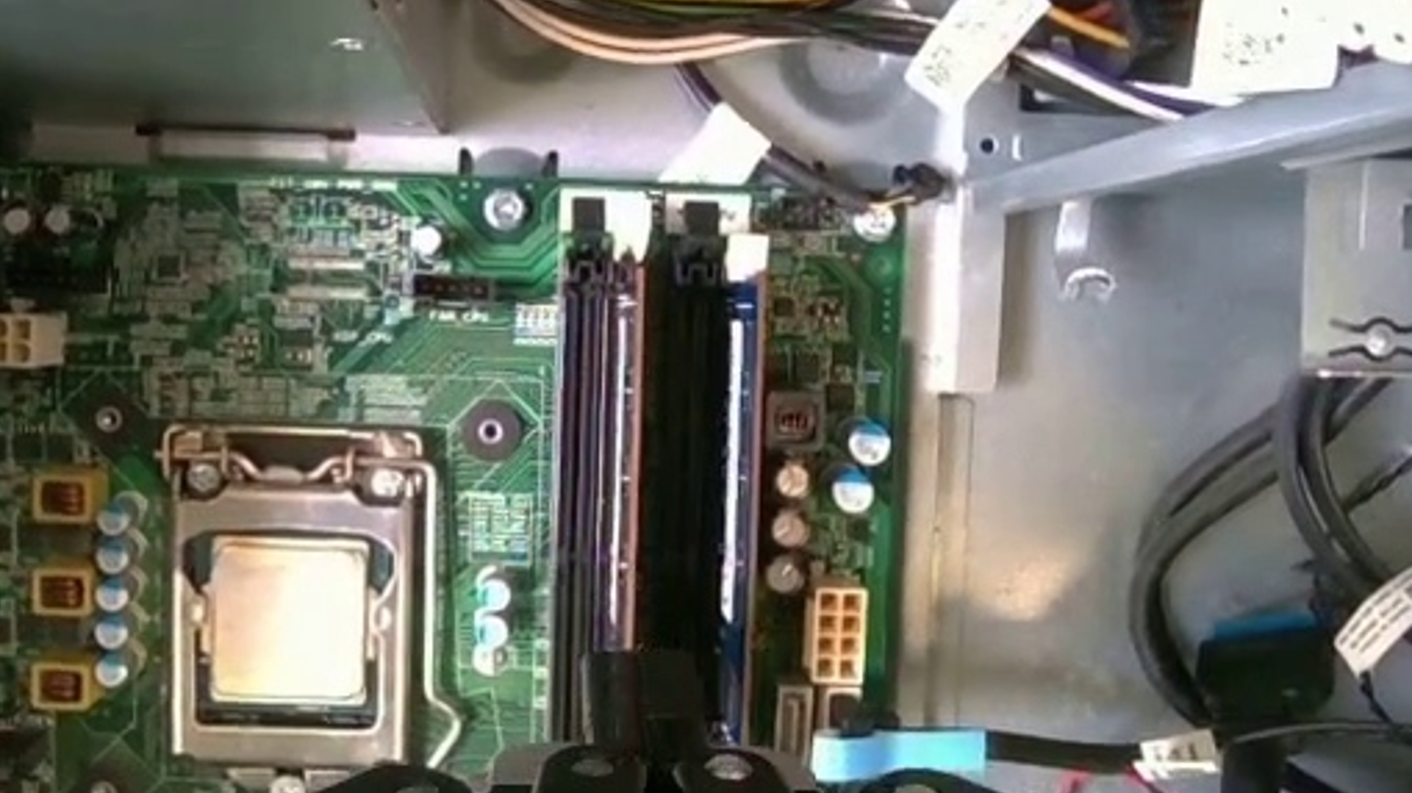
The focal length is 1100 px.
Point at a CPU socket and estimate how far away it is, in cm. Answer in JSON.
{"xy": [306, 525], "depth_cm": 21.1}
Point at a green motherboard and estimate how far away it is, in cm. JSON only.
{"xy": [151, 481], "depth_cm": 21.3}
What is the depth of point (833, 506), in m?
0.213
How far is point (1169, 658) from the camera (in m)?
0.227
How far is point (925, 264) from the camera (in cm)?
22.2
